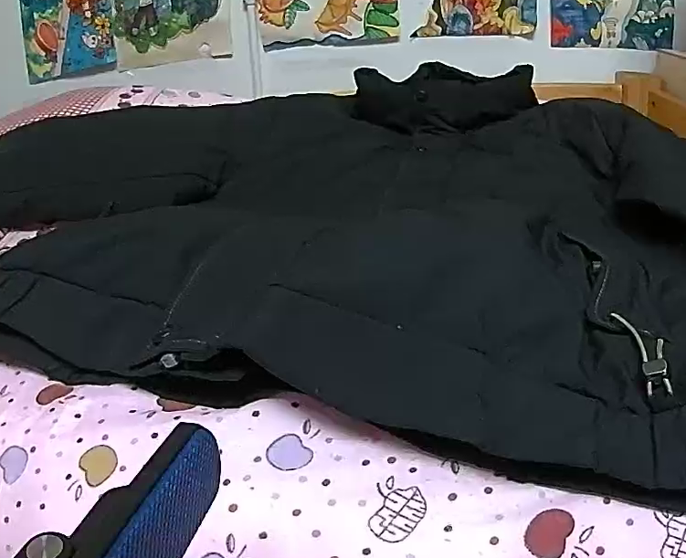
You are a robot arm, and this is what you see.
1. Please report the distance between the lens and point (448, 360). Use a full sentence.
The depth of point (448, 360) is 20.9 cm.
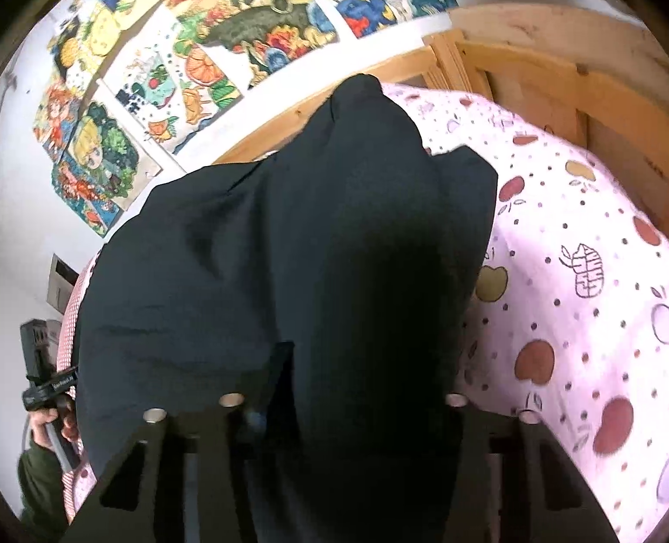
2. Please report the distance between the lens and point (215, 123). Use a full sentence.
The depth of point (215, 123) is 53.7 cm.
